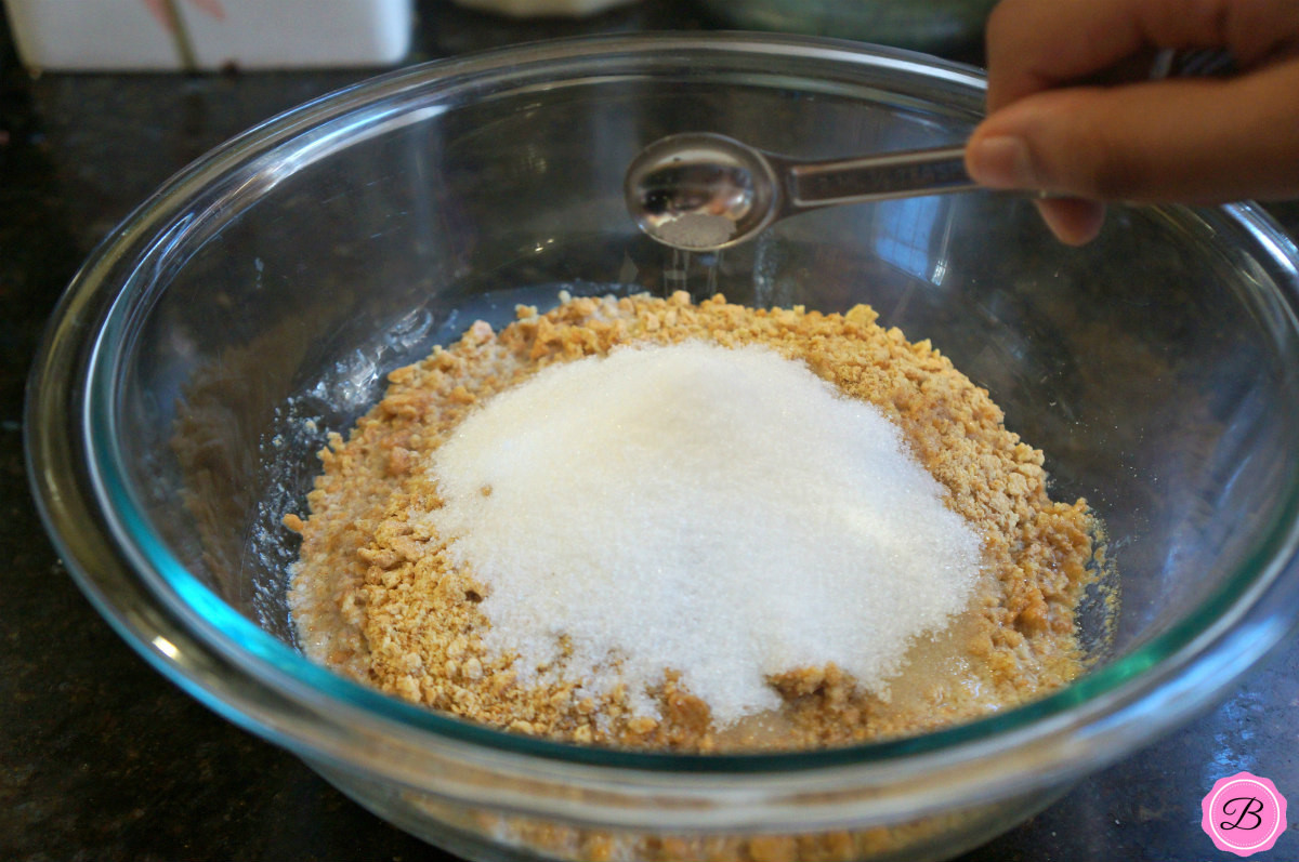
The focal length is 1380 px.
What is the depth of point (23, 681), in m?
0.262
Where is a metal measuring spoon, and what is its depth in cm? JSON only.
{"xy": [784, 185], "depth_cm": 25.8}
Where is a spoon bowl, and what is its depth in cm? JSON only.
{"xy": [702, 191], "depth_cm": 27.1}
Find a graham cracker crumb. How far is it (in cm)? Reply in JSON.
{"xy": [441, 617], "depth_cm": 24.9}
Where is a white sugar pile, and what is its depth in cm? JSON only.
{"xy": [697, 526], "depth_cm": 25.7}
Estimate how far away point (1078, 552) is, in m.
0.267
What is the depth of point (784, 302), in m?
0.323
